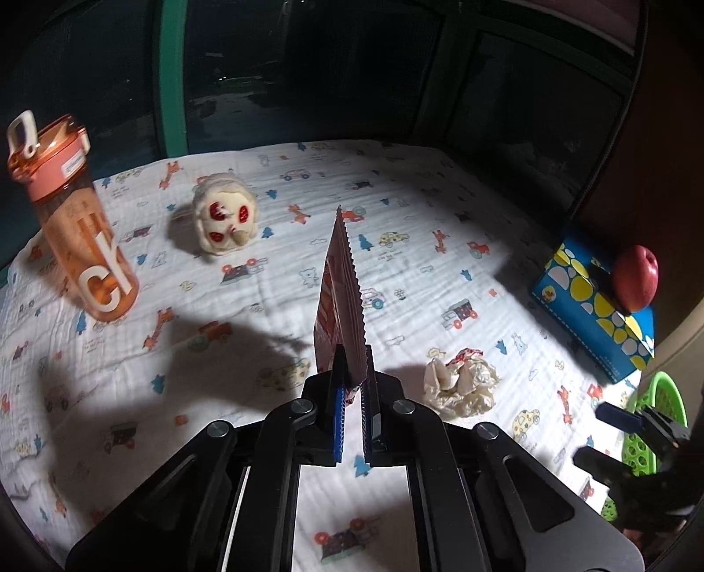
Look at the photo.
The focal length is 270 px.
**Question:** Estimate depth: pixel column 259, row 448.
[A] 5.1 in
[B] 2.4 in
**Answer:** [B]

**Question:** Estimate depth: pixel column 424, row 349.
[A] 2.5 in
[B] 5.0 in
[C] 10.1 in
[D] 1.2 in
**Answer:** [C]

**Question:** Estimate depth: pixel column 155, row 345.
[A] 1.1 in
[B] 8.1 in
[C] 2.1 in
[D] 4.2 in
**Answer:** [B]

**Question:** Estimate depth: pixel column 431, row 287.
[A] 26.5 in
[B] 12.3 in
[C] 5.8 in
[D] 2.7 in
**Answer:** [B]

**Question:** Estimate depth: pixel column 527, row 225.
[A] 36.1 in
[B] 18.8 in
**Answer:** [B]

